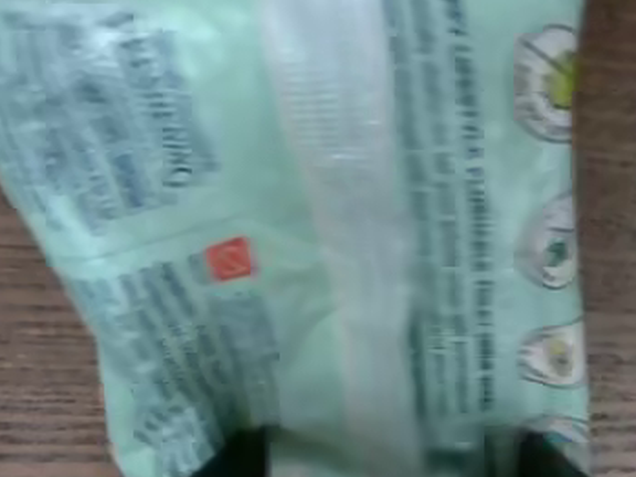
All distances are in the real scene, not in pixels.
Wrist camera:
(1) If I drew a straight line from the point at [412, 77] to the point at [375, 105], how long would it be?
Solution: about 6 millimetres
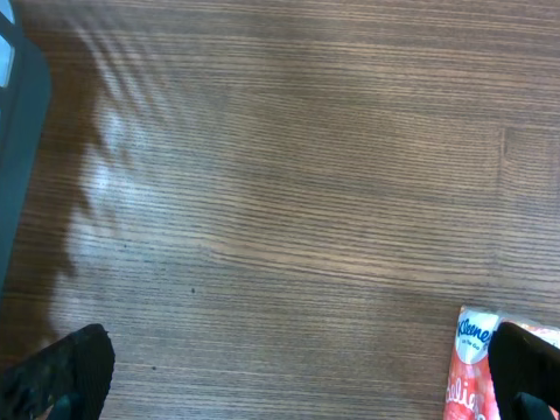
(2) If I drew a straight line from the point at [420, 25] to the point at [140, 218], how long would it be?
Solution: about 203 millimetres
